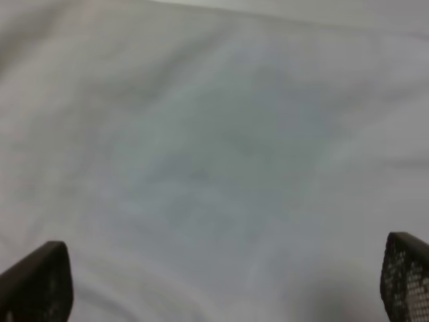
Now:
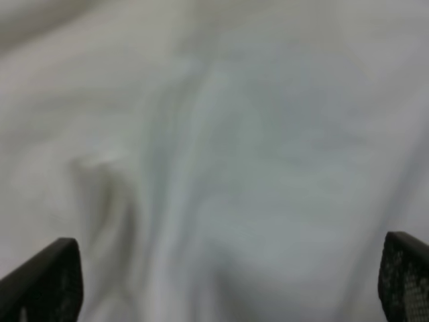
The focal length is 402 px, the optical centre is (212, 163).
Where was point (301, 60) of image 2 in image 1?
[396, 154]
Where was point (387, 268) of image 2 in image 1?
on the gripper
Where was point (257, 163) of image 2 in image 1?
[352, 252]
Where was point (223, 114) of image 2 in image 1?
[317, 203]
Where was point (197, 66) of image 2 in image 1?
[292, 160]
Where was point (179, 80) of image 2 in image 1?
[276, 172]
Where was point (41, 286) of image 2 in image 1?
on the gripper
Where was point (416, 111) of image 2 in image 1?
out of view
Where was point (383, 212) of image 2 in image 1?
out of view
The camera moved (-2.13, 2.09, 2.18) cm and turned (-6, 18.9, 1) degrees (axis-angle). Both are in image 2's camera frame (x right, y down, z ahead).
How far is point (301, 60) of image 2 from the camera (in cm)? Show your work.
In image 1: (396, 154)
Lens distortion: small
Corrected for the turn = (396, 154) rotated by (6, -18.9, -1) degrees = (252, 112)
Disparity in y = 112 - 60 = 52 px
Pixels from centre = 112 - 163 = -51 px
Depth = (focal length · move down - pixels from centre · move ahead) / disparity = (402 · 2.09 - (-51) · 2.18) / 52 = (840.18 - (-111.18)) / 52 = 951.36 / 52 = 18.3 cm
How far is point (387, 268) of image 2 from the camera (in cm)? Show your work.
In image 1: it moves with the camera, so can't triangulate
Depth by eye ≈ 11.6 cm
